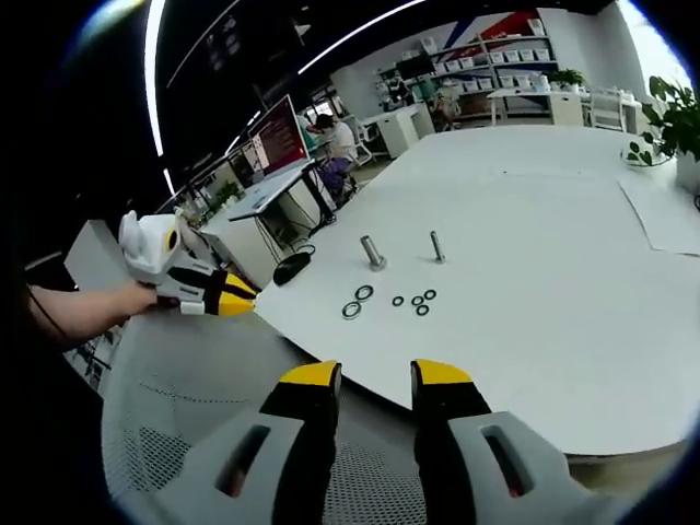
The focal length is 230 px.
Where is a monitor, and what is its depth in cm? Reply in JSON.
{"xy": [276, 136], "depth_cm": 71.0}
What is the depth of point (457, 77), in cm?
415.0
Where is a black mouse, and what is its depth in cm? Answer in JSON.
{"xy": [295, 263], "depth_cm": 55.4}
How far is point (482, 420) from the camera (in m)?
0.055
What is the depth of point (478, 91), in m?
4.086
